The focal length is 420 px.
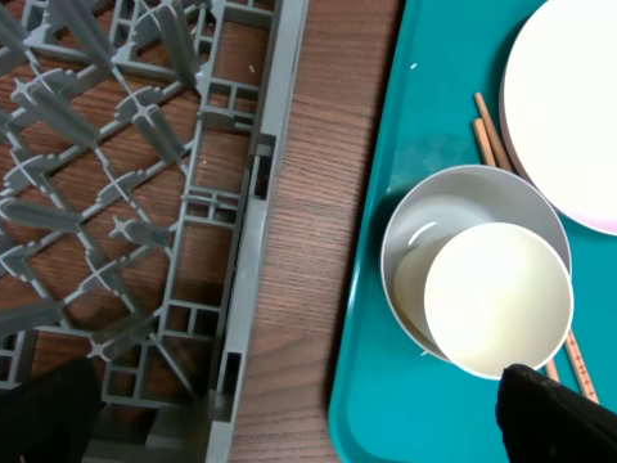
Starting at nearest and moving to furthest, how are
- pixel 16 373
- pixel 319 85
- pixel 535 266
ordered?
pixel 535 266, pixel 16 373, pixel 319 85

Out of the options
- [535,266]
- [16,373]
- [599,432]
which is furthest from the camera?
[16,373]

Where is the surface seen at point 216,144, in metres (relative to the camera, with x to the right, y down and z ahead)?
(-0.061, -0.058, 0.277)

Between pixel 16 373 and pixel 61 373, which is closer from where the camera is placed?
pixel 61 373

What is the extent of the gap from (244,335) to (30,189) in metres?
0.180

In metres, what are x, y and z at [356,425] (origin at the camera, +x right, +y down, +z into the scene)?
(0.032, 0.129, 0.278)

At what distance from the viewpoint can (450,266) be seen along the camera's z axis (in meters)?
0.203

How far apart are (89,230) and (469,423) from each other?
28.5cm

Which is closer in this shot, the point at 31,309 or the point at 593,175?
the point at 31,309

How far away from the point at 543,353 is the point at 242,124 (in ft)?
0.701

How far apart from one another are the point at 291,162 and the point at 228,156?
0.140 ft

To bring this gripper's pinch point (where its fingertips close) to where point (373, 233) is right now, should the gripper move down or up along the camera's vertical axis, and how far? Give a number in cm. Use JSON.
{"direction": "up", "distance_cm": 3.3}

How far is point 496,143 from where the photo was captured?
11.72 inches

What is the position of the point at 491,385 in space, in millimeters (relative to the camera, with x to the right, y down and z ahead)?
(128, 108, 294)

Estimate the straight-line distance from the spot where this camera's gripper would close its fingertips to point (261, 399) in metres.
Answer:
0.196

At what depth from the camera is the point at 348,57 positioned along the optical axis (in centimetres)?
29.7

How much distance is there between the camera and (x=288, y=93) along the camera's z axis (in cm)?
18.5

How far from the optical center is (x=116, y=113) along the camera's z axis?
0.245 m

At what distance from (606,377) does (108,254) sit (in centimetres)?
35.9

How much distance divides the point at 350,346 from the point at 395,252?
0.224 feet

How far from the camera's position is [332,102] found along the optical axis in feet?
0.962

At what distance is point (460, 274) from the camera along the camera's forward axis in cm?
20.4

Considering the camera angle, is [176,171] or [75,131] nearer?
[75,131]

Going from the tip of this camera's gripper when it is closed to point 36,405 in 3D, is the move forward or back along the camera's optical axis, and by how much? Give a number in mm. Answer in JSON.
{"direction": "back", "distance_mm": 23}

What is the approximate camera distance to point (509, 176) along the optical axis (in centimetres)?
25.4

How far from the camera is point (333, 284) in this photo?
0.285 meters

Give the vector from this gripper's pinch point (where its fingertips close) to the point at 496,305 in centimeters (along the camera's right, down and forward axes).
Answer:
(9.7, 0.3, 11.4)
